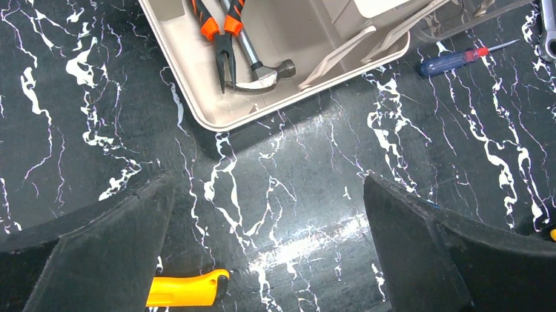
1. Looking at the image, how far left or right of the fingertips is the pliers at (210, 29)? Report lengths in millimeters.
Left: 67 millimetres
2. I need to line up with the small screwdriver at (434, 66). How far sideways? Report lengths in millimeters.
Right: 210 millimetres
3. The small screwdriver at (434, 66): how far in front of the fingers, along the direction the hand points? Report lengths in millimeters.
255 millimetres
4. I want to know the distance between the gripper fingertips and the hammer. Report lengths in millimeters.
234 millimetres
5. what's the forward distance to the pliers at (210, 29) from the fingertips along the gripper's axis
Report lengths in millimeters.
238 millimetres
